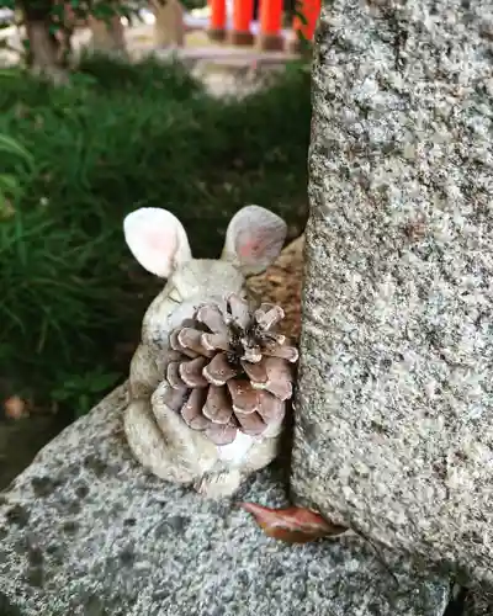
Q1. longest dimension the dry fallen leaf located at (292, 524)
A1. 2.0 inches

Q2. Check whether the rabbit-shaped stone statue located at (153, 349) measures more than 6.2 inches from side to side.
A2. no

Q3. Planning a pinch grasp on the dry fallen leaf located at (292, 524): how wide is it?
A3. 0.7 inches

